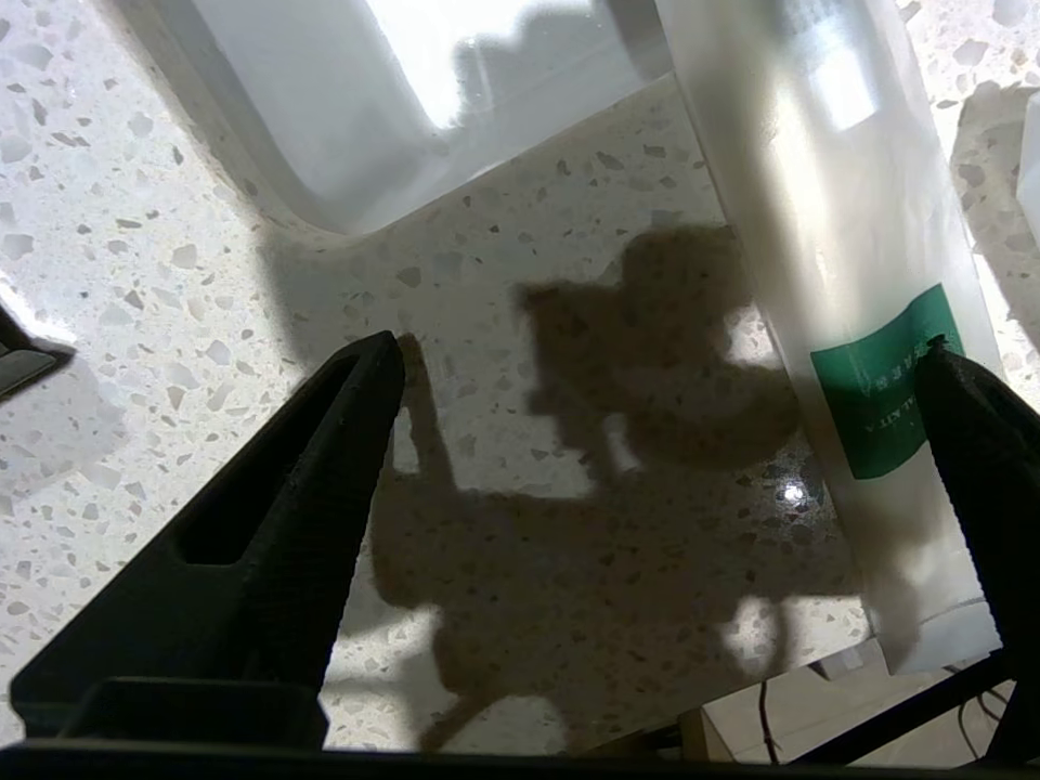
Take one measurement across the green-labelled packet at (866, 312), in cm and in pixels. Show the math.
Actual size ≈ 4.0 cm
Endpoints: (775, 343), (977, 275)
Apparent size = sqrt((977 - 775)^2 + (343 - 275)^2) = 213 px
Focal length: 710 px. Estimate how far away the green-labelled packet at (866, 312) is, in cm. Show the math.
Depth = focal length * actual size / apparent size = 710 * 4.0 / 213 = 13.3 cm
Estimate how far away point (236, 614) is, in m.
0.079
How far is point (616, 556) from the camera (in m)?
0.153
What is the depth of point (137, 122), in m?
0.120
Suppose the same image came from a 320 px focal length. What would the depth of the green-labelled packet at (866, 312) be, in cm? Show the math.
Depth = focal length * actual size / apparent size = 320 * 4.0 / 213 = 6.0 cm
